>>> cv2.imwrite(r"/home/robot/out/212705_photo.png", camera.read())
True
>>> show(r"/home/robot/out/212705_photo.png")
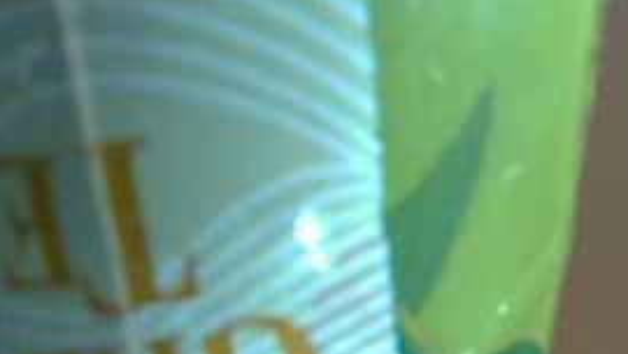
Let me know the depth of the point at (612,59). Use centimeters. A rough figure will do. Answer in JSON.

{"estimate_cm": 21}

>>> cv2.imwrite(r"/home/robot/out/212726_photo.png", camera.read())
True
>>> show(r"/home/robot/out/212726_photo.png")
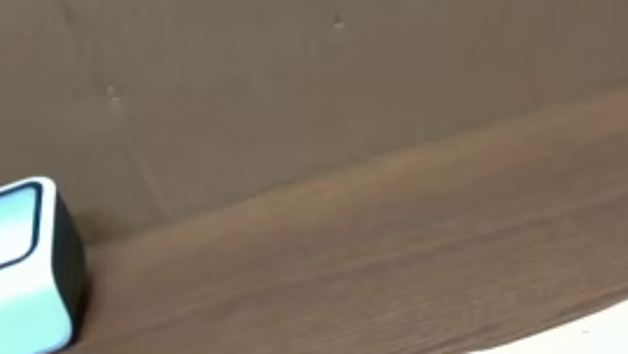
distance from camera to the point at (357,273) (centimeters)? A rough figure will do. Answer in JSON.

{"estimate_cm": 48}

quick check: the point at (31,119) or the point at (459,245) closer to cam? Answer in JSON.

{"estimate": "point at (459,245)"}

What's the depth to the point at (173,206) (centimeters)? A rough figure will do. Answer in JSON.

{"estimate_cm": 66}

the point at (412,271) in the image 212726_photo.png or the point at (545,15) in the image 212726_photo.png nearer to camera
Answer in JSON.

{"estimate": "point at (412,271) in the image 212726_photo.png"}

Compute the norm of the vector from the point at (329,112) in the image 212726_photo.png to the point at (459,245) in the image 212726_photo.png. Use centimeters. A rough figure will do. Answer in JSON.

{"estimate_cm": 20}

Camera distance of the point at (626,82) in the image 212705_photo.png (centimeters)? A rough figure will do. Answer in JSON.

{"estimate_cm": 21}

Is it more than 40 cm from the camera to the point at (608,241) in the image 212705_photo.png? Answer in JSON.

{"estimate": false}

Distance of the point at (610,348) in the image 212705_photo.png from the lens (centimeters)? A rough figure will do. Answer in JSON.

{"estimate_cm": 30}

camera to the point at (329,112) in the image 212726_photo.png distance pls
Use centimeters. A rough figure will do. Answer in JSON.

{"estimate_cm": 63}

